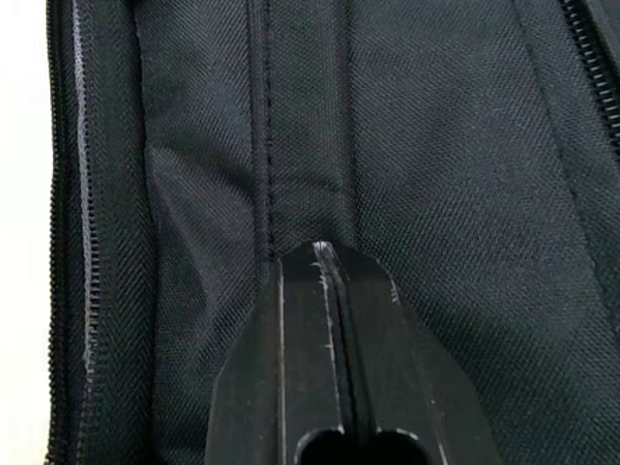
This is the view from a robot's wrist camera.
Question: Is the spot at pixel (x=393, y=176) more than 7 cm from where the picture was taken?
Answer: yes

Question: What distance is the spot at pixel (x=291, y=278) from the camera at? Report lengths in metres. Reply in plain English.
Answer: From the viewpoint of this photo, the spot at pixel (x=291, y=278) is 0.077 m away.

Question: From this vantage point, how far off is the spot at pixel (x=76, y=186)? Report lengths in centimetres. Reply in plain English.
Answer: From where the picture was taken, the spot at pixel (x=76, y=186) is about 10.9 cm away.

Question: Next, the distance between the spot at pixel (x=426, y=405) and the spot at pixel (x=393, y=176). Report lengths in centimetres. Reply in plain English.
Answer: Between the spot at pixel (x=426, y=405) and the spot at pixel (x=393, y=176), the distance is 5.1 cm.

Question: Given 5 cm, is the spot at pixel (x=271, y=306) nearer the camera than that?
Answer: no

